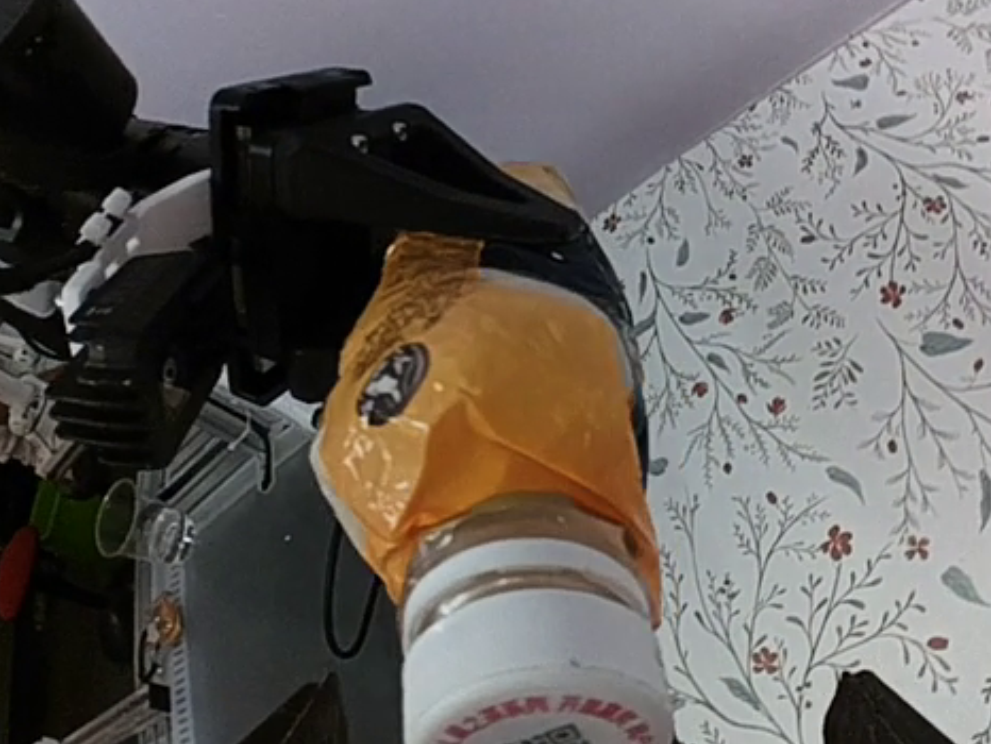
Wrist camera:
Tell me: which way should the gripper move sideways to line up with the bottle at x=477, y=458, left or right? left
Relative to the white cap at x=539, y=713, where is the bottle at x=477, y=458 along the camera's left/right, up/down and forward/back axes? left 0.8cm, then up 2.2cm, then forward 2.1cm
